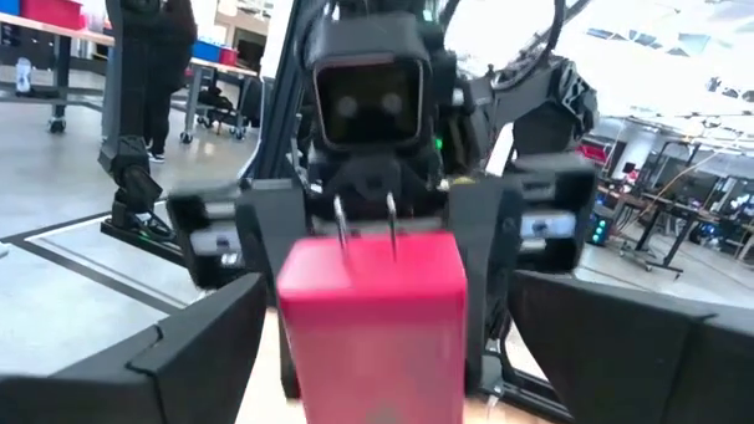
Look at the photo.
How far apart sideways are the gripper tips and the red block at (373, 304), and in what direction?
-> 0.6 centimeters left.
